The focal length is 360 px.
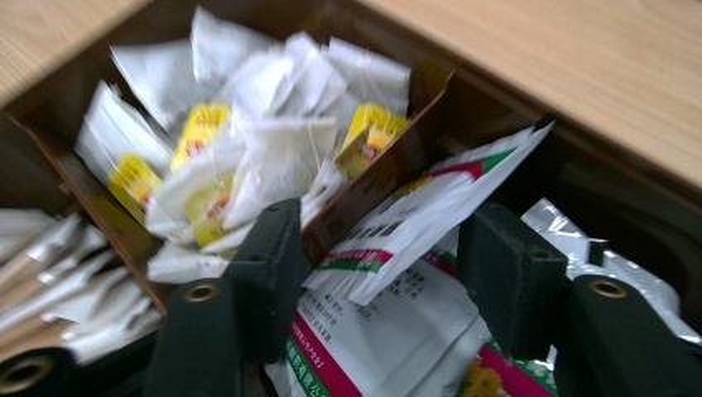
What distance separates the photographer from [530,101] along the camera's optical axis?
4.48 inches

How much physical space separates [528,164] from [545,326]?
77mm

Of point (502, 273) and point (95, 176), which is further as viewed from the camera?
point (95, 176)

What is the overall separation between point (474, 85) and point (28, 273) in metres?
0.181

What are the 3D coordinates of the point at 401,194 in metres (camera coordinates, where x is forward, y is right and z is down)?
(0.145, 0.020, -0.002)

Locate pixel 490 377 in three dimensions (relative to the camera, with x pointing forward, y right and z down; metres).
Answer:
(0.100, 0.039, 0.050)

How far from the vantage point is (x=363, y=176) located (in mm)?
123

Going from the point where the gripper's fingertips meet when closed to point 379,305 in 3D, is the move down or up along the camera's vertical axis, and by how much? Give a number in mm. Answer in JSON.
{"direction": "down", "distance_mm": 28}

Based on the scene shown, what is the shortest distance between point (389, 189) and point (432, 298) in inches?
1.98

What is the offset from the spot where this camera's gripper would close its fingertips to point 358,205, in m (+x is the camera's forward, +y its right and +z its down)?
(0.021, -0.006, -0.004)

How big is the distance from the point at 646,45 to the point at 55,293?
0.969 ft

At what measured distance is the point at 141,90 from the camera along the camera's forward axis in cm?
15.4

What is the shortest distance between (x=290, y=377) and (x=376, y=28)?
13.1 centimetres

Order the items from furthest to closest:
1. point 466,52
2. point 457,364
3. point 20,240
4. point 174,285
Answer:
1. point 466,52
2. point 20,240
3. point 174,285
4. point 457,364

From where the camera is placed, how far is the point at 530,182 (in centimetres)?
13.7

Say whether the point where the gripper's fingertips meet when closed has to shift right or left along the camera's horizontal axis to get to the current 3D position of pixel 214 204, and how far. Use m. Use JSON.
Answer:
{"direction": "left", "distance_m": 0.058}

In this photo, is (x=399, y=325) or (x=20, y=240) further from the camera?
(x=20, y=240)

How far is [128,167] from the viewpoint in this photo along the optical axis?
14.8 cm

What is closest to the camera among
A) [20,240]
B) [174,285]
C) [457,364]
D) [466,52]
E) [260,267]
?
[260,267]

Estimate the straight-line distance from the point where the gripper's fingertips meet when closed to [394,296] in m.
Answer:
0.026

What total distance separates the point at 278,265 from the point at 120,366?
1.24 inches

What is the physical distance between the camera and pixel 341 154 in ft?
0.460

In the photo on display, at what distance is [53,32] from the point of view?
25.5cm

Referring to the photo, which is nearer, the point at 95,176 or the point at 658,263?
the point at 658,263

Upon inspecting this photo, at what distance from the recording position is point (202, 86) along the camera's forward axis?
6.29 inches

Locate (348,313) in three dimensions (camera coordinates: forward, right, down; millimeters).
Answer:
(119, -1, 38)

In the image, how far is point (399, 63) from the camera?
14.3 cm
